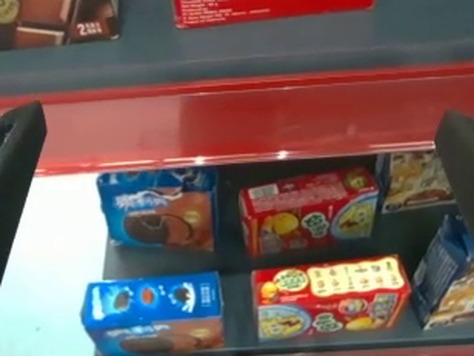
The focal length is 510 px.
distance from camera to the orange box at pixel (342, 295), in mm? 465 mm
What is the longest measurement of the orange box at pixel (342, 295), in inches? 5.6 in
